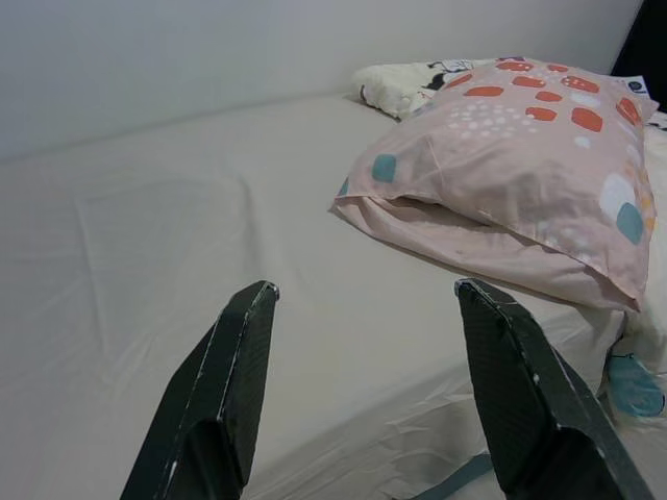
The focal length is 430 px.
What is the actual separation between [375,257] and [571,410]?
505 mm

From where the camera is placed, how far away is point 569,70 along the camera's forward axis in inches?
30.60

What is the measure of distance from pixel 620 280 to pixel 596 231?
64 mm

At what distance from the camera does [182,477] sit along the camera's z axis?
62 millimetres

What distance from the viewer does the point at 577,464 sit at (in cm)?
6.5

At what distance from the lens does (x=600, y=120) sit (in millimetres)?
610

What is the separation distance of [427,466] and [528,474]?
53.5 centimetres

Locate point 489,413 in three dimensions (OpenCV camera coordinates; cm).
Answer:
(3.3, 3.5, 8.7)

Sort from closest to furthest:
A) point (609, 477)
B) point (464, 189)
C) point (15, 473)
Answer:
point (609, 477), point (15, 473), point (464, 189)

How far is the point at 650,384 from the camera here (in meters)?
0.57

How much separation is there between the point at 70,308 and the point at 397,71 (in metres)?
0.85

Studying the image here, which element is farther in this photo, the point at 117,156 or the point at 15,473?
the point at 117,156

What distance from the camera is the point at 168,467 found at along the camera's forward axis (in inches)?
2.38

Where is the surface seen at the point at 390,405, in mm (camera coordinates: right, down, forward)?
(58, 168, 441)

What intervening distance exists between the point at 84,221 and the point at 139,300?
0.844 feet

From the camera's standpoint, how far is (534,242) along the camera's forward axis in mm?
538

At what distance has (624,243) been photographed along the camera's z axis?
0.50 m

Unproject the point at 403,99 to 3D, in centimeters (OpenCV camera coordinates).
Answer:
(14.8, -32.2, 89.7)

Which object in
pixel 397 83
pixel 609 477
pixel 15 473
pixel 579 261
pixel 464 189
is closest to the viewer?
pixel 609 477

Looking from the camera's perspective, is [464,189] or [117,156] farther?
[117,156]

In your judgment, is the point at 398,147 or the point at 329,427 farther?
the point at 398,147

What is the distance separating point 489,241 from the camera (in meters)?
0.56

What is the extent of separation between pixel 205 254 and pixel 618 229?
0.54m
